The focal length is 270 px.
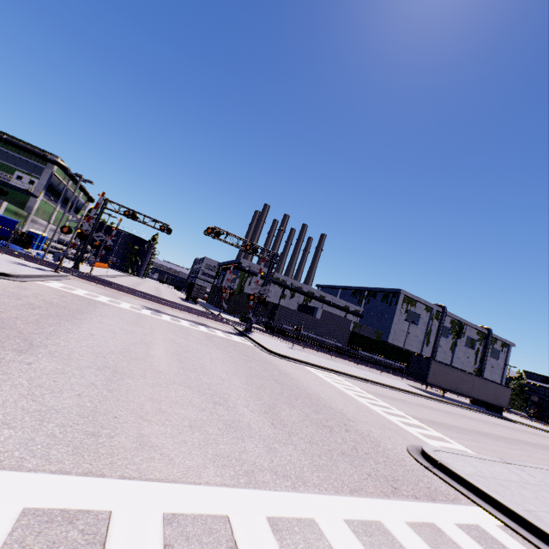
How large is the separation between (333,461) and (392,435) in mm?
4990

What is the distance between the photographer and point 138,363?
8250 millimetres

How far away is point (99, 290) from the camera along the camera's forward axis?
22453 mm

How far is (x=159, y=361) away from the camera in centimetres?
914

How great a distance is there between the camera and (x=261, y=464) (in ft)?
16.7

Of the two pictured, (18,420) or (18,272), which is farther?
(18,272)

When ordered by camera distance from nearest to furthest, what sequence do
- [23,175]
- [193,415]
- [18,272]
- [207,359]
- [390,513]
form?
[390,513] → [193,415] → [207,359] → [18,272] → [23,175]

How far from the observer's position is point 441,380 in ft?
102

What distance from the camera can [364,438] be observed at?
8531 millimetres

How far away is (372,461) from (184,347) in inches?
339

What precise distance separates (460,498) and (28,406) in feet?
30.4

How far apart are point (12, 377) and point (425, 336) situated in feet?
214

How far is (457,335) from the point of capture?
61875 mm

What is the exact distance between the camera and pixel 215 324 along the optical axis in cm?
2705

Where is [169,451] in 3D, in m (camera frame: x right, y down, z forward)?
(-1.73, 2.92, 4.52)

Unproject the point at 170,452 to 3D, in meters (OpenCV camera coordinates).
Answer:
(-1.71, 2.92, 4.51)

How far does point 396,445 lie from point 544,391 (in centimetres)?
8325

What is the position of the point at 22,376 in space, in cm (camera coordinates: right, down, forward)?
(-484, 195, 528)

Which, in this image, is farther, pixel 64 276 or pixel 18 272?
pixel 64 276

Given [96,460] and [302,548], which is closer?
[302,548]

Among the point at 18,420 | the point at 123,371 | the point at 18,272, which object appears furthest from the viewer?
the point at 18,272

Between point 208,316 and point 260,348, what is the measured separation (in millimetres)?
11932

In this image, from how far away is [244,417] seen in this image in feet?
22.9
